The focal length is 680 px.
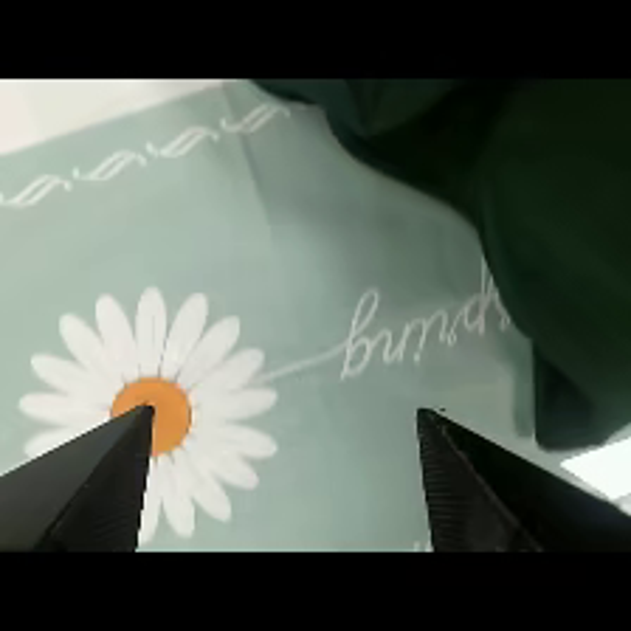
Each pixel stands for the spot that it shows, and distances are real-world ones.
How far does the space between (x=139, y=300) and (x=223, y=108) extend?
96 mm

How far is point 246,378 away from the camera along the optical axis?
1.075 feet

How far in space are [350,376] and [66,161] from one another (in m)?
0.166

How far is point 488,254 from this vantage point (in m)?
0.329

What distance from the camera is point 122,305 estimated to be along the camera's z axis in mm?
314

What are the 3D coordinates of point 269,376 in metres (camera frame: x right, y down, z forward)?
(-0.012, 0.024, 0.329)

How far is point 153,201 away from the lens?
310 millimetres

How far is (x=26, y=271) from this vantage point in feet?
1.004

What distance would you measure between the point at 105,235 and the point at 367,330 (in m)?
0.132

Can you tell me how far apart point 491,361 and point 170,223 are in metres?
0.174

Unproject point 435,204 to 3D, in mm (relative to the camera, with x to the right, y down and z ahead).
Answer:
(69, -60, 329)

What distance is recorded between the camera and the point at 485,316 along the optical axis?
341mm

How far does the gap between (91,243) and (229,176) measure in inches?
2.77

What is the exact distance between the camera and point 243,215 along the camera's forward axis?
316 mm

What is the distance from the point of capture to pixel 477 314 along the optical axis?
34.0cm

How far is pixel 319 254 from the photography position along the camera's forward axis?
32.5cm

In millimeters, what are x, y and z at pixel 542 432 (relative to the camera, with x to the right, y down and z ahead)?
(130, 56, 355)
